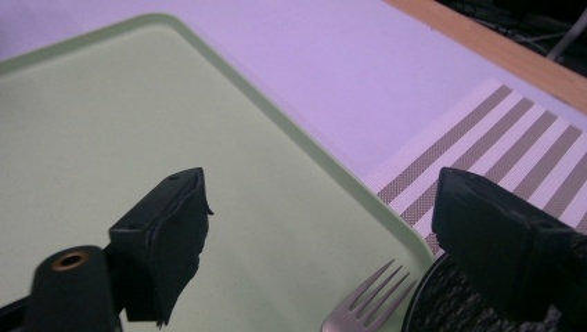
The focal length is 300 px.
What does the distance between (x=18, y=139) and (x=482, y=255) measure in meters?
0.314

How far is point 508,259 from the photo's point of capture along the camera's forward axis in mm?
68

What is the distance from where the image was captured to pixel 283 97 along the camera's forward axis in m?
0.281

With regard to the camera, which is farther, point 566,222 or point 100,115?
point 100,115

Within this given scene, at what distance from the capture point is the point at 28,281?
7.05 inches

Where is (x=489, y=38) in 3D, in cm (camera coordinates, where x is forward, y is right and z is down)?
(37.8, 24.9, -16.2)

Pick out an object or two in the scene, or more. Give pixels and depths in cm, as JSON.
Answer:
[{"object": "tines", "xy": [367, 305], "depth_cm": 18.0}]

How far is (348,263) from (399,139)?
122 mm

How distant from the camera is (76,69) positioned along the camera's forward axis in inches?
11.29

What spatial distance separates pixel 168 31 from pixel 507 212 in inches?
14.05

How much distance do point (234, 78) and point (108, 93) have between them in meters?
0.114

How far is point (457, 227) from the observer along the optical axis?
83mm

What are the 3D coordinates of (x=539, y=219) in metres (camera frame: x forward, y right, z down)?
(0.065, 0.054, 0.012)

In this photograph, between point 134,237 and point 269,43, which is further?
point 269,43

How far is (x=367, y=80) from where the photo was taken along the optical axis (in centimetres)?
30.1

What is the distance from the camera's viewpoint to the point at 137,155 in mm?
234

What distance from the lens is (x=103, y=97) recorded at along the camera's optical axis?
26.8 cm

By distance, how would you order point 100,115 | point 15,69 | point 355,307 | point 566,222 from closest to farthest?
point 355,307 → point 566,222 → point 100,115 → point 15,69
